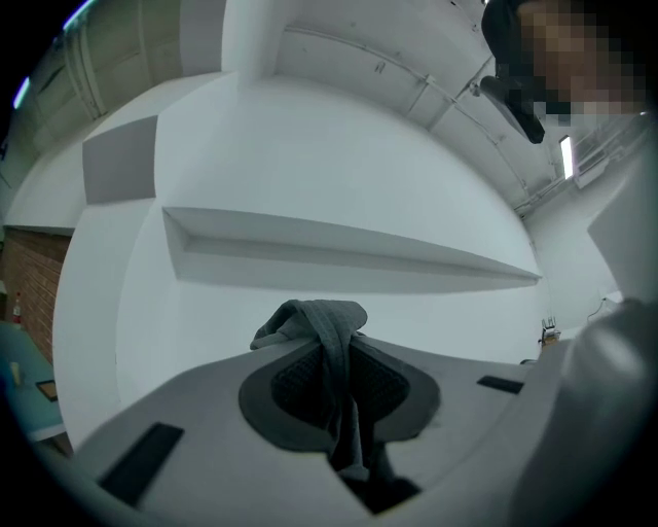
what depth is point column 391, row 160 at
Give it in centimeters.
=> 60.8cm.
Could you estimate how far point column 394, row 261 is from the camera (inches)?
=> 23.4in.
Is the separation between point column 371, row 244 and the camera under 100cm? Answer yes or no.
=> Yes.
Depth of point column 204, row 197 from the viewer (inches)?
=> 11.7in.
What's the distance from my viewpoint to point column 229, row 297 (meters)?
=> 0.382m.
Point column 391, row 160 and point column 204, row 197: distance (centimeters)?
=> 72.5cm.
